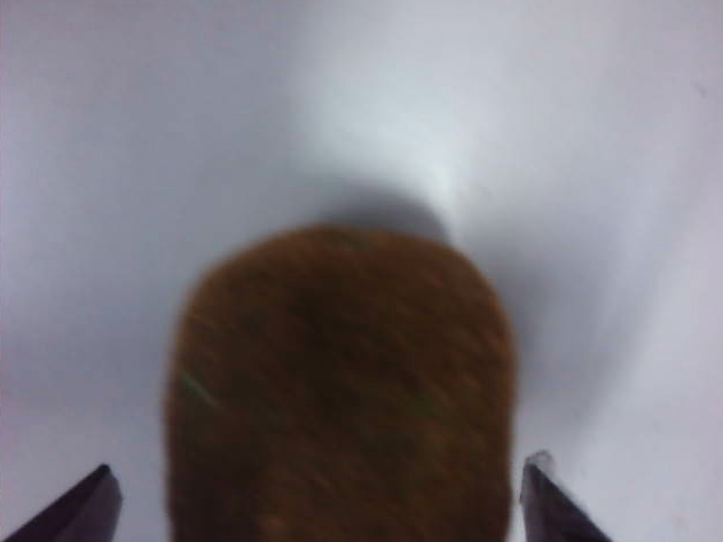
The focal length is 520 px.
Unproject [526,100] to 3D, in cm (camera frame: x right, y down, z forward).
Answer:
(3.2, -3.3, 10.0)

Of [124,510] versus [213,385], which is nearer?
[213,385]

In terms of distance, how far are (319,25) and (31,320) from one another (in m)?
0.09

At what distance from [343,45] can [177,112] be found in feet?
0.11

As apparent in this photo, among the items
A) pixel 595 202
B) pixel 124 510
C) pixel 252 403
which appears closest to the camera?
pixel 252 403

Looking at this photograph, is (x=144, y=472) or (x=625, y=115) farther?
(x=144, y=472)

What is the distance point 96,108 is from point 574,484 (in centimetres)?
13.7

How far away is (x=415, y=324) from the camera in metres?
0.09

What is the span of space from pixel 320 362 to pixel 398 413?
0.01 metres

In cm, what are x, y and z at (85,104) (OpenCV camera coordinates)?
(-5.1, -3.1, 9.8)

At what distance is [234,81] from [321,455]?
0.07 meters

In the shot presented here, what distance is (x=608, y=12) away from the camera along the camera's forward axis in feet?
0.31

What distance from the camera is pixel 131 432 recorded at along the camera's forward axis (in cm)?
12.2

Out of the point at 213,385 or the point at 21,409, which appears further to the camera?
the point at 21,409

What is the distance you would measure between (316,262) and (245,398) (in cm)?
2.6

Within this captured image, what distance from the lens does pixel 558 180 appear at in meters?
0.11

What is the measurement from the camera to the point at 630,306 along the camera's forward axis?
0.12 m

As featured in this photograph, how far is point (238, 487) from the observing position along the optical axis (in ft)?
0.28

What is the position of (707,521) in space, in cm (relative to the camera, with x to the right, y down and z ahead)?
(9.2, 6.7, 13.8)

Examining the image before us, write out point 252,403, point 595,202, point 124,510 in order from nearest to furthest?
point 252,403, point 595,202, point 124,510

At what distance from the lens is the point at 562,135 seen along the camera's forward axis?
0.337 feet

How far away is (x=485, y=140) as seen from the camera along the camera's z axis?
0.337ft

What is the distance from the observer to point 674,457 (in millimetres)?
130
